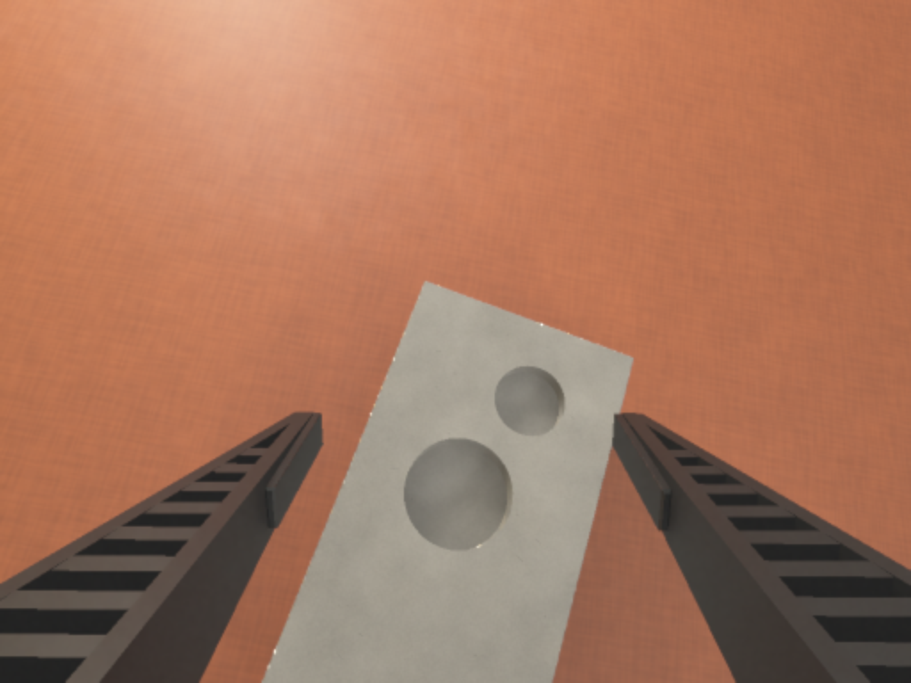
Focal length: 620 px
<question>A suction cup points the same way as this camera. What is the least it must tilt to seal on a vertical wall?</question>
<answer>~69 deg.</answer>
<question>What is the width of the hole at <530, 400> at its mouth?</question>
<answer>~2.9 centimetres.</answer>
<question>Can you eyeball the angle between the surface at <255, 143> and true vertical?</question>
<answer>~90 deg.</answer>
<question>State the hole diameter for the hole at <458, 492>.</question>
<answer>~4.2 centimetres.</answer>
